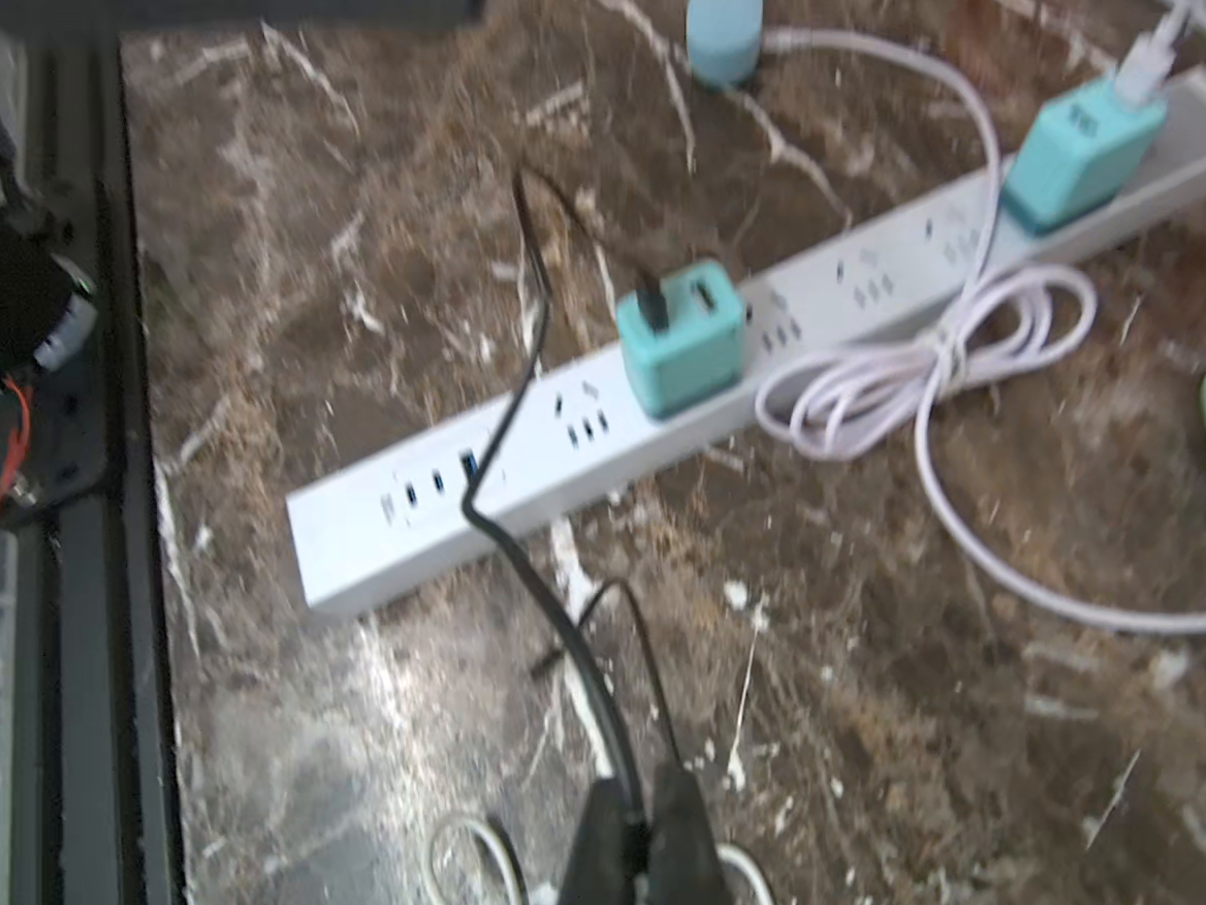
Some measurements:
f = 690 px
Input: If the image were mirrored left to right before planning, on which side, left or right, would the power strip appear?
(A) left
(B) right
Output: B
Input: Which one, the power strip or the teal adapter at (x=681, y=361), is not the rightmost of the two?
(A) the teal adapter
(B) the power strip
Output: B
